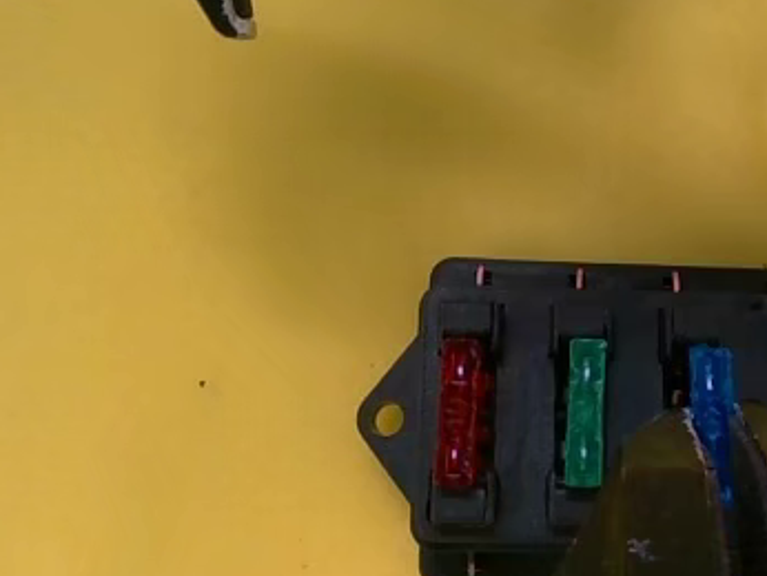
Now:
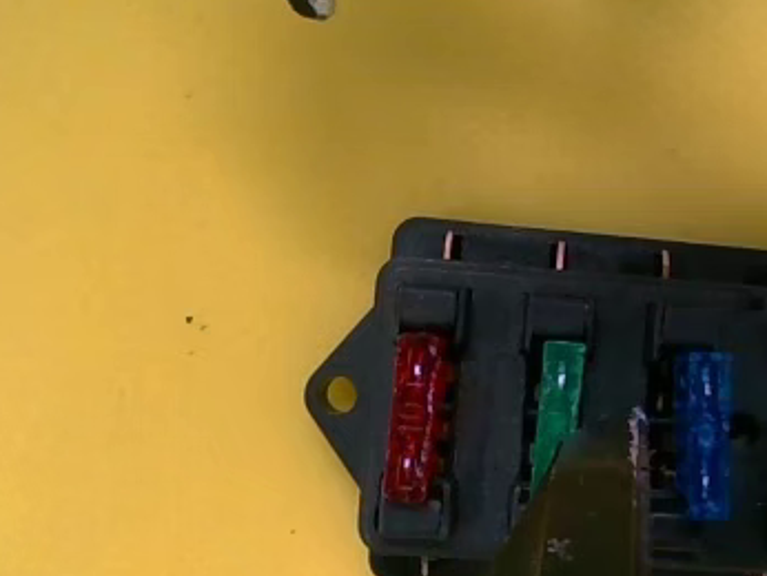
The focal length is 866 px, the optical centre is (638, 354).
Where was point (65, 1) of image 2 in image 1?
[145, 120]
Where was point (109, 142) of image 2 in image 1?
[184, 234]
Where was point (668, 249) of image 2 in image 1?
[676, 272]
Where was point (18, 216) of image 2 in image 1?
[109, 302]
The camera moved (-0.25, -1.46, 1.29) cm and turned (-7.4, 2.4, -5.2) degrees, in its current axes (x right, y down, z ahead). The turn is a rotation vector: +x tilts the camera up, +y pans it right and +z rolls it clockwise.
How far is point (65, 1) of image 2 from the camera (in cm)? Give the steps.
In image 1: (145, 120)
Lens distortion: too large to triangulate
Depth by eye ≈ 12.1 cm
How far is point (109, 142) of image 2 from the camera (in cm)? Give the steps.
In image 1: (184, 234)
Lens distortion: too large to triangulate
Depth by eye ≈ 12.3 cm
